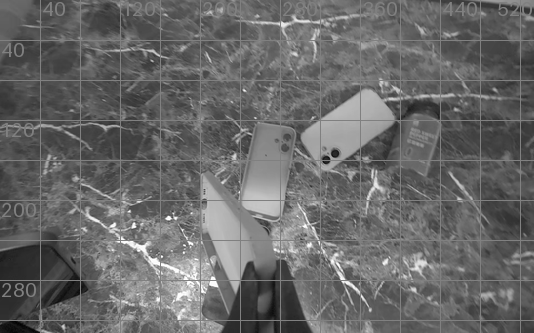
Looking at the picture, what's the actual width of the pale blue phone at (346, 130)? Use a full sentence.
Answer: The pale blue phone at (346, 130) measures 7.6 cm across.
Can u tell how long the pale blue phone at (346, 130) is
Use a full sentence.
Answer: Measured along its longest side, the pale blue phone at (346, 130) is about 15.2 cm.
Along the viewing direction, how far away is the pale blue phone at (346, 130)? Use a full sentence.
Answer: From the viewpoint of this photo, the pale blue phone at (346, 130) is 31.1 cm away.
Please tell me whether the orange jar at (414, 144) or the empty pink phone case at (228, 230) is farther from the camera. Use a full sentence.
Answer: Comparing the orange jar at (414, 144) with the empty pink phone case at (228, 230), the object at greater depth is the orange jar.
